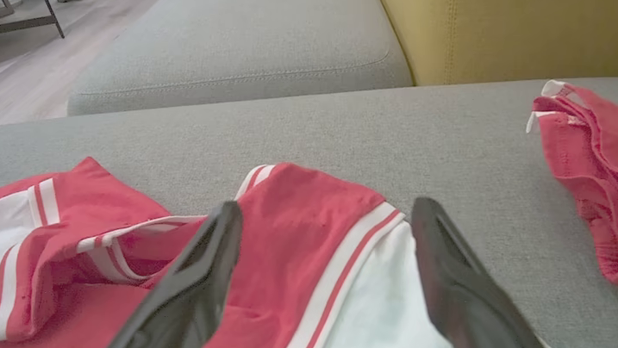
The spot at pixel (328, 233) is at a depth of 24 cm.
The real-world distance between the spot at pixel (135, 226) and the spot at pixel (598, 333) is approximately 24 cm.
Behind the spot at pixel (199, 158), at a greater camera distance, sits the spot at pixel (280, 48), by 30 cm.
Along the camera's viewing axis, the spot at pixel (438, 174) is 32 cm out.
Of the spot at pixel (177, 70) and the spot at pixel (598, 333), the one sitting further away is the spot at pixel (177, 70).
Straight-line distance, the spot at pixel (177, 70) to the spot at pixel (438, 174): 49 cm.
